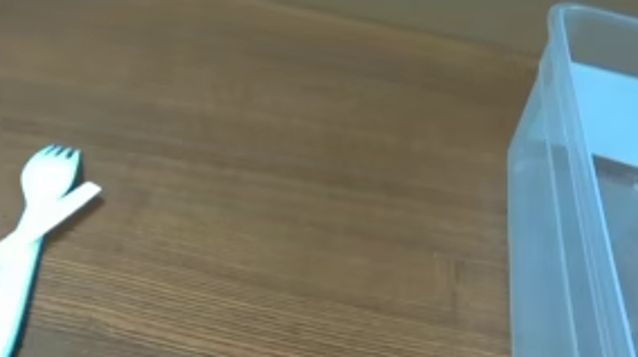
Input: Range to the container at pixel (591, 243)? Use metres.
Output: Maybe 0.257 metres.
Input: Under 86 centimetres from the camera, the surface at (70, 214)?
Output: Yes.
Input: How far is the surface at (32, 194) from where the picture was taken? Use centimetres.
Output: Around 35.3 centimetres.
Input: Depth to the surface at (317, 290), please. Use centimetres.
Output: Somewhere near 34.8 centimetres.
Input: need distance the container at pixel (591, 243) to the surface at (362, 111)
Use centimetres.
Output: Approximately 25.6 centimetres.
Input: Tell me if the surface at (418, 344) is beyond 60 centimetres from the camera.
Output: No.
